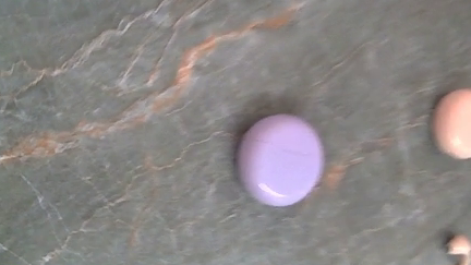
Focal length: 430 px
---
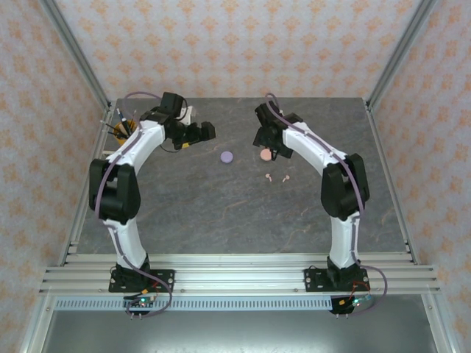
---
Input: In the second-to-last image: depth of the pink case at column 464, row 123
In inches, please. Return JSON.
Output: {"value_in": 11.6}
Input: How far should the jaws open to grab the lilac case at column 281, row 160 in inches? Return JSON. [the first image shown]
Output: {"value_in": 1.9}
